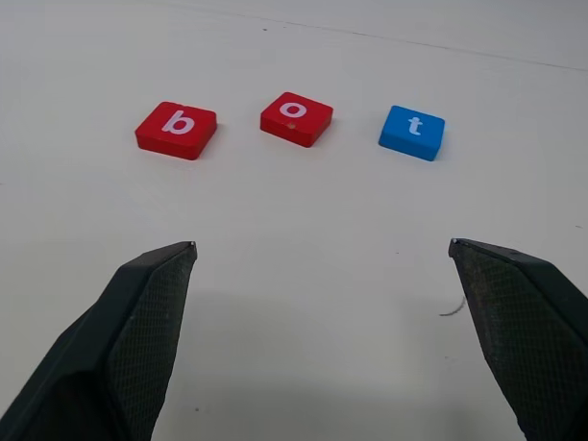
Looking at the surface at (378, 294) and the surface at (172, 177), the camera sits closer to the surface at (378, 294).
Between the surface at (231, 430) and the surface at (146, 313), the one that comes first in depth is the surface at (146, 313).
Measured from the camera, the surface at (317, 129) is 8 inches away.
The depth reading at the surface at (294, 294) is 5 inches.
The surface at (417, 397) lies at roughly 4 inches from the camera.
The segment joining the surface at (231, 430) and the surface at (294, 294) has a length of 2 inches.
